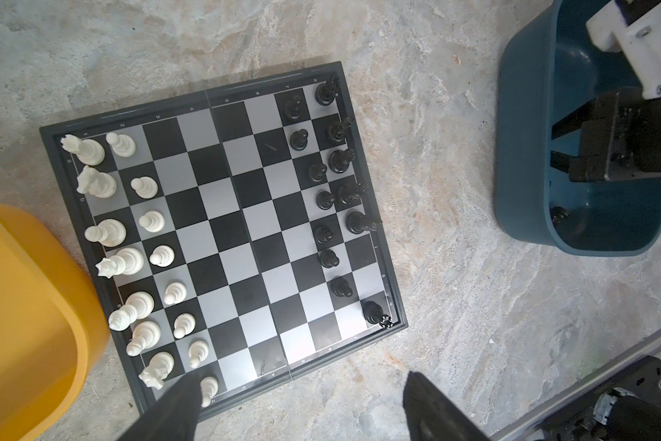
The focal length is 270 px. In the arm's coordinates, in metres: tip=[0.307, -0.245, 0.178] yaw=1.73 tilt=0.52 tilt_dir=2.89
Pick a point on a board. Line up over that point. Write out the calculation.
Board: at (234, 200)
Going straight down, the gripper lands at: (261, 295)
Gap right in the image ≈ -0.024 m
Gap up in the image ≈ 0.078 m
Image right, in the arm's axes = (cos(yaw), sin(yaw)) = (cos(1.73), sin(1.73)) = (-0.159, 0.987)
Image up, in the arm's axes = (-sin(yaw), cos(yaw)) = (-0.987, -0.159)
Move = gap right · image right + gap up · image up = -0.024 · (-0.159, 0.987) + 0.078 · (-0.987, -0.159) = (-0.073, -0.036) m
Goal = tip + move = (0.307, -0.245) + (-0.073, -0.036) = (0.234, -0.281) m
Length of the move = √((-0.073)² + (-0.036)²) = 0.081 m
Lined up to begin with (within 0.02 m)? 0.081 ≥ 0.02, so no
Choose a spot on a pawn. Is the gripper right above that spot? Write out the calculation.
Pawn: at (143, 184)
Going straight down, the gripper lands at: (261, 295)
Gap right in the image ≈ -0.090 m
Gap up in the image ≈ 0.085 m
Image right, in the arm's axes = (cos(yaw), sin(yaw)) = (cos(1.73), sin(1.73)) = (-0.159, 0.987)
Image up, in the arm's axes = (-sin(yaw), cos(yaw)) = (-0.987, -0.159)
Move = gap right · image right + gap up · image up = -0.090 · (-0.159, 0.987) + 0.085 · (-0.987, -0.159) = (-0.070, -0.102) m
Goal = tip + move = (0.307, -0.245) + (-0.070, -0.102) = (0.237, -0.347) m
Length of the move = √((-0.070)² + (-0.102)²) = 0.124 m
Lined up (within 0.02 m)? 0.124 ≥ 0.02, so no
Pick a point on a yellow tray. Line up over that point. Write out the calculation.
Yellow tray: at (19, 329)
Going straight down, the gripper lands at: (261, 295)
Gap right in the image ≈ -0.193 m
Gap up in the image ≈ -0.021 m
Image right, in the arm's axes = (cos(yaw), sin(yaw)) = (cos(1.73), sin(1.73)) = (-0.159, 0.987)
Image up, in the arm's axes = (-sin(yaw), cos(yaw)) = (-0.987, -0.159)
Move = gap right · image right + gap up · image up = -0.193 · (-0.159, 0.987) + (-0.021) · (-0.987, -0.159) = (0.051, -0.187) m
Goal = tip + move = (0.307, -0.245) + (0.051, -0.187) = (0.358, -0.432) m
Length of the move = √(0.051² + (-0.187)²) = 0.194 m
Lined up to begin with (within 0.02 m)? 0.194 ≥ 0.02, so no
